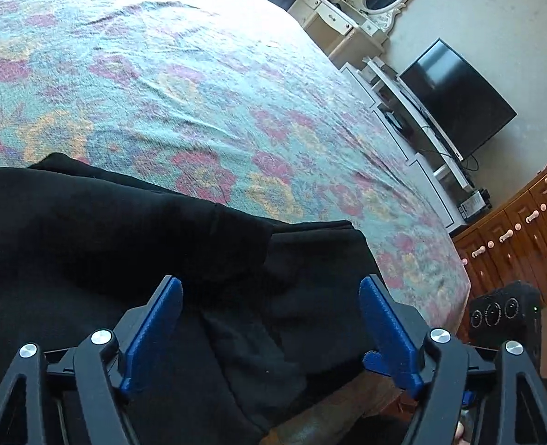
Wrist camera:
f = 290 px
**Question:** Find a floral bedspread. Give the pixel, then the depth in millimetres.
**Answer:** column 158, row 70, 342 millimetres

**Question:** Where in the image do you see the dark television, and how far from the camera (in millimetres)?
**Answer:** column 456, row 98, 1431 millimetres

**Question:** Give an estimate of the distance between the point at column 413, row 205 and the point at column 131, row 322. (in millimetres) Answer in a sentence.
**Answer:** I get 734 millimetres.

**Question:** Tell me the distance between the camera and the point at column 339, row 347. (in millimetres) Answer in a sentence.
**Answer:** I'd estimate 242 millimetres.

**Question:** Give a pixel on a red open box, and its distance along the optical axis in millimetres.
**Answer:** This photo doesn't show any red open box.

